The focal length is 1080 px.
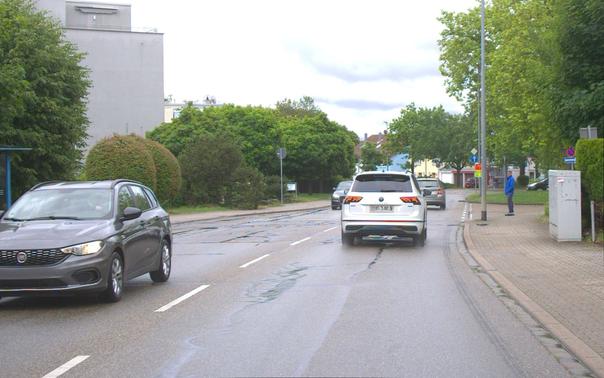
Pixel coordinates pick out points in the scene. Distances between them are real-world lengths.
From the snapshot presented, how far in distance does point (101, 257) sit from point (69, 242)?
1.37 feet

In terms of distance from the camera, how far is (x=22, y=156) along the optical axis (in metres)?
32.5

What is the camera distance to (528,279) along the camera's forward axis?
1590cm

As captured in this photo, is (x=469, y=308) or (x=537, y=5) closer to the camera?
(x=469, y=308)

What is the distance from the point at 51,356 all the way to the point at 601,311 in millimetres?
6099

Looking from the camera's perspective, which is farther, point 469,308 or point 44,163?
point 44,163

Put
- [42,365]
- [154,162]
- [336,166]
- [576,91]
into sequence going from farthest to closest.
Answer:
[336,166]
[154,162]
[576,91]
[42,365]

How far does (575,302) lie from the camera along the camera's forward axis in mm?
12855

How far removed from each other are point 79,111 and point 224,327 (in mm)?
24199

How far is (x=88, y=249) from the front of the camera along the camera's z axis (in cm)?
1292

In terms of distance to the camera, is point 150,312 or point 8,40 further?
point 8,40

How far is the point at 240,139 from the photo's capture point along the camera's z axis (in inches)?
2046

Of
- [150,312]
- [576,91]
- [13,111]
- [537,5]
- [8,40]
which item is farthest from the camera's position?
[537,5]

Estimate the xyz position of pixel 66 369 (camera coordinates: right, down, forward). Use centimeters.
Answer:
(-186, 145, 859)

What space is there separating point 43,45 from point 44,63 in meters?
0.83

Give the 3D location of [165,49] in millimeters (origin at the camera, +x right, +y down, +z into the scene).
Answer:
(-8873, -8837, 71055)

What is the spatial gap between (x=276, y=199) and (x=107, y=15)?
2275cm

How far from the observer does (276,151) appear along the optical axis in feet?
214

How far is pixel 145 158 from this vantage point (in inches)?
1760

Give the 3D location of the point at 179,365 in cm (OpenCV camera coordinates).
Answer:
(-98, 145, 876)

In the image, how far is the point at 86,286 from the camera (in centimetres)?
1283

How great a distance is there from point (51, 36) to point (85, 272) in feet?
75.8

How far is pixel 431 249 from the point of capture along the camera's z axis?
883 inches
